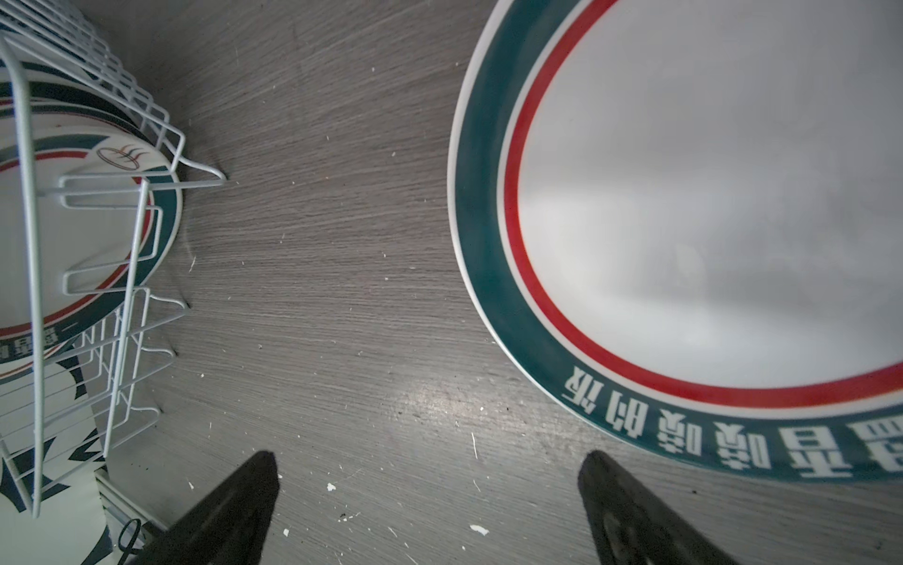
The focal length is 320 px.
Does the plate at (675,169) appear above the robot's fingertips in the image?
Yes.
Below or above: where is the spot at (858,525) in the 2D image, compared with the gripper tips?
In the 2D image, the spot at (858,525) is below the gripper tips.
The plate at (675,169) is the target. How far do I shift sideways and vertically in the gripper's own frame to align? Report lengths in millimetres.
It's 84 mm right and 72 mm up.
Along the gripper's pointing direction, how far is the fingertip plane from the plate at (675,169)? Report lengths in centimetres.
5.5 cm ahead.
